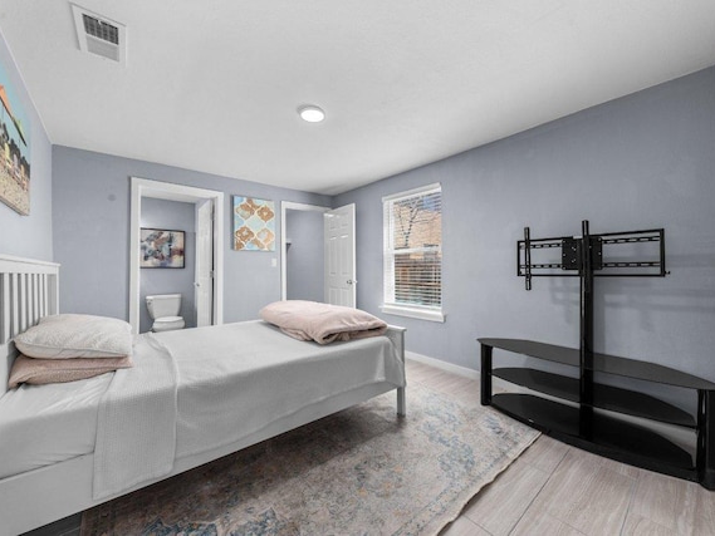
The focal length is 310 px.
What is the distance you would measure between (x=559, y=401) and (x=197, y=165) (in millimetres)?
4304

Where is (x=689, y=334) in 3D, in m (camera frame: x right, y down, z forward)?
(2.05, 0.41, 1.99)

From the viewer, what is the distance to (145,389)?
1.24 metres

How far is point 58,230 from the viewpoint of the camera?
2981 mm

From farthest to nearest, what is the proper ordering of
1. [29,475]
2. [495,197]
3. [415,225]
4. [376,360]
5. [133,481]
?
[415,225] > [495,197] > [376,360] > [133,481] > [29,475]

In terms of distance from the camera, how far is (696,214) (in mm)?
1974

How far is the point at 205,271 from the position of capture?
164 inches

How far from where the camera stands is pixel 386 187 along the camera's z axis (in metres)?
4.16

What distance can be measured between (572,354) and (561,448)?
65cm

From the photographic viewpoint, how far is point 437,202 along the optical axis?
3622 millimetres

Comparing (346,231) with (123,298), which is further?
(346,231)

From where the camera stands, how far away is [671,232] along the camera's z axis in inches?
81.1

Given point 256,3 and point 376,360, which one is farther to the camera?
point 376,360

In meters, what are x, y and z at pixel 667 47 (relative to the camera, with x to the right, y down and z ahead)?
(1.73, -1.24, 1.78)

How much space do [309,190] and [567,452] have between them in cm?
419

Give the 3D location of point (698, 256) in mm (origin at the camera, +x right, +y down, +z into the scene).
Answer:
(2086, -70, 1968)

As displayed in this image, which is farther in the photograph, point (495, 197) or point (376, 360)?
point (495, 197)

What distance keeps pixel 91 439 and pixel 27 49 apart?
7.02 feet

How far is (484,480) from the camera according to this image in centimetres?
163

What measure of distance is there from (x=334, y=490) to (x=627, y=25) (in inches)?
110

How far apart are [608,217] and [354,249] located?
281 centimetres

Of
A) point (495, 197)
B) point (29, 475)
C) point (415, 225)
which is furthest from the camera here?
point (415, 225)

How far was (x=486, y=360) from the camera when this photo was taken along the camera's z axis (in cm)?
251
